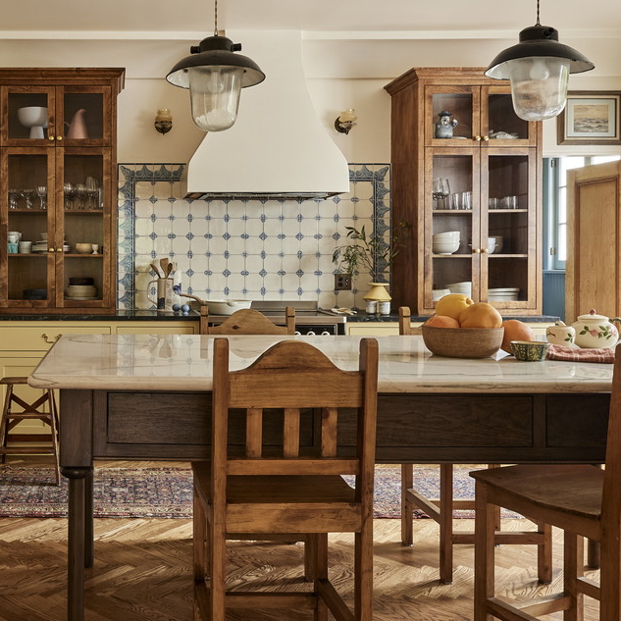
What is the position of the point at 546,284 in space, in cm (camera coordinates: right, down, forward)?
(223, -24, 763)

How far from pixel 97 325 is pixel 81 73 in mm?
1571

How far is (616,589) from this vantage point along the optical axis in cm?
191

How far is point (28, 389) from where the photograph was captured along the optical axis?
197 inches

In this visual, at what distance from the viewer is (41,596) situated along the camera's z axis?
2.93 meters

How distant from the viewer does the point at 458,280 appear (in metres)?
5.35

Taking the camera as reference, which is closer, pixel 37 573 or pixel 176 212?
pixel 37 573

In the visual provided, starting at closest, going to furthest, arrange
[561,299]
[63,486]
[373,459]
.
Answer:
[373,459] < [63,486] < [561,299]

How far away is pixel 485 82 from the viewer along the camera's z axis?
511cm

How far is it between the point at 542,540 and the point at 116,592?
152 cm

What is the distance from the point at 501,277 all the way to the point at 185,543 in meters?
2.86

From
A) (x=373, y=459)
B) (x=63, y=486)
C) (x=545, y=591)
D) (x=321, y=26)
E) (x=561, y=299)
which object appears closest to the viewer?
(x=373, y=459)

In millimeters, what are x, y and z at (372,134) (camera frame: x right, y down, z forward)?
(430, -1217, 5592)

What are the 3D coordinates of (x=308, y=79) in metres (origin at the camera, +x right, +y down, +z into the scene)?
(-0.01, -1.59, 5.55)

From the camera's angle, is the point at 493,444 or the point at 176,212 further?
the point at 176,212

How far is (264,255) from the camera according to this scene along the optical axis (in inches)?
223

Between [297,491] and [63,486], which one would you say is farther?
[63,486]

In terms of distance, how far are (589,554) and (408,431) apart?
4.39 feet

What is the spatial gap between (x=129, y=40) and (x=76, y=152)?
2.63 ft

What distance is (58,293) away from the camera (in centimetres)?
519

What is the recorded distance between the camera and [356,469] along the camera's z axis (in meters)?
1.98

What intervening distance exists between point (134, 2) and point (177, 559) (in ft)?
10.0

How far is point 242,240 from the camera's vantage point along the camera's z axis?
567cm
